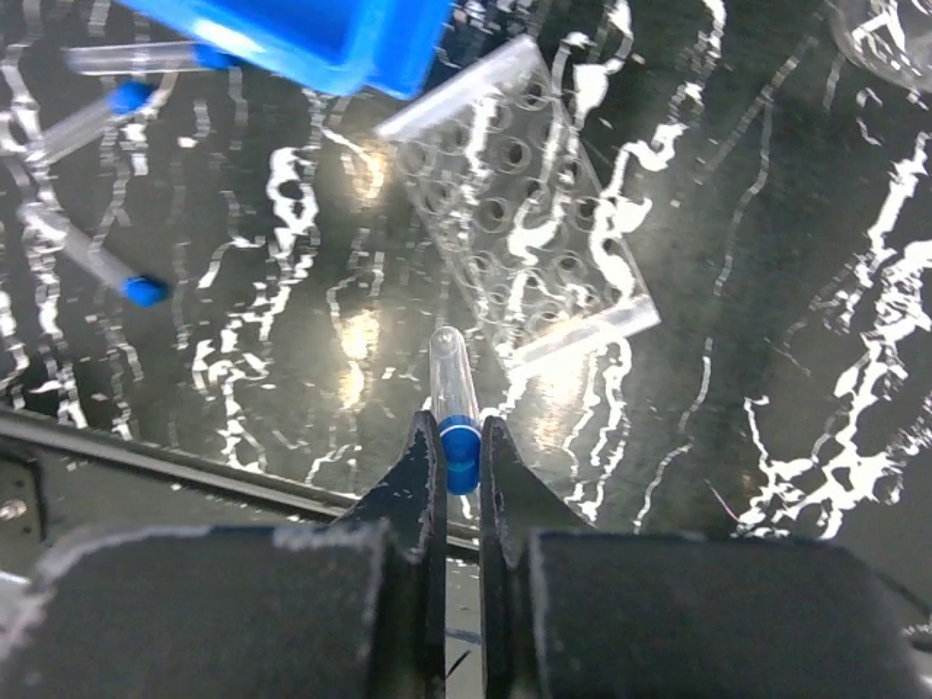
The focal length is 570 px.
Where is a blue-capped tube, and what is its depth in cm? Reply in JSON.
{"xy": [455, 407], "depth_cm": 15.0}
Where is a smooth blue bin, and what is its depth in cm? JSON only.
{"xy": [318, 32], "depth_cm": 26.6}
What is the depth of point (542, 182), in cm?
27.6
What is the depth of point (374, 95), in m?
0.277
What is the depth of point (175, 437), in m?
0.370
